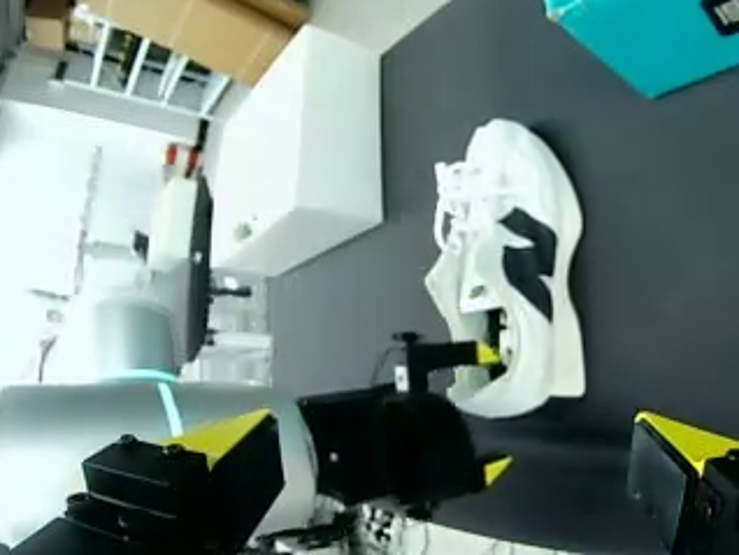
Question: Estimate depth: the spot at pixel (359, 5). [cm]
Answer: I'd estimate 267.7 cm.

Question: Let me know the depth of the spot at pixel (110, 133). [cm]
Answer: Roughly 466.7 cm.

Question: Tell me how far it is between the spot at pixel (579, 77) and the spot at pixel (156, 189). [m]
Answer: Straight line: 5.239 m.

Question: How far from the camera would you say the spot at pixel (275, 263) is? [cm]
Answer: I'd estimate 88.6 cm.

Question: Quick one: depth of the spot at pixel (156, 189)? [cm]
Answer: Maybe 495.8 cm.

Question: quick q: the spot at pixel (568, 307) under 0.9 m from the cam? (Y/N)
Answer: Y

